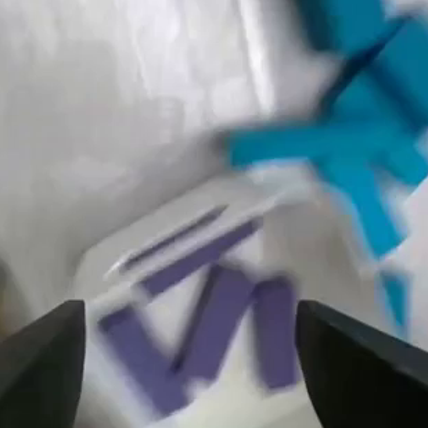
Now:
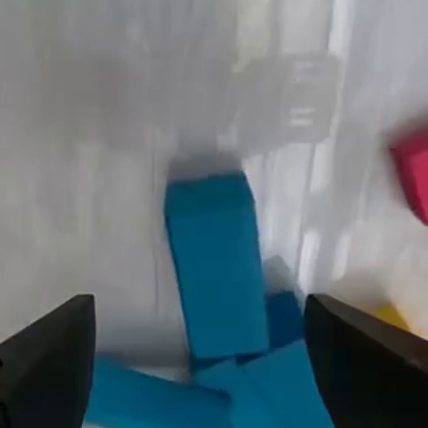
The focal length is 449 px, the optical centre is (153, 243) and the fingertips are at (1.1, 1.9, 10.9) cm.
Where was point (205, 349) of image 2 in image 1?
[355, 37]
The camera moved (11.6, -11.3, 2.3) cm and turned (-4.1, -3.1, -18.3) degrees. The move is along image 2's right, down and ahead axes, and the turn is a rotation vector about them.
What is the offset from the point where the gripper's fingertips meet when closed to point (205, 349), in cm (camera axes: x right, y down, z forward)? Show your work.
Same point in image 1: (355, 37)
Lens distortion: small
Without the rotation = (355, 37) rotated by (4.1, 3.1, 18.3) degrees = (455, 74)
Parallax in y = 74 - 349 = -275 px
Pixels from centre = 74 - 243 = -169 px
Depth = (focal length · move down - pixels from centre · move ahead) / parallax = (449 · (-11.3) - (-169) · 2.3) / (-275) = (-5073.7 - (-388.7)) / (-275) = -4685 / (-275) = 17.0 cm
Right of the camera = (x - centre x) · depth / focal length = (205 - 153) · 17.0 / 449 = 2.0 cm
Down from the camera = (y - centre y) · depth / focal length = (349 - 243) · 17.0 / 449 = 4.0 cm
Offset = (right, down, depth) - fingertips = (2.0, 4.0, 17.0) - (1.1, 1.9, 10.9) = (0.9, 2.1, 6.1) cm
Is that point where the fingertips would close? no
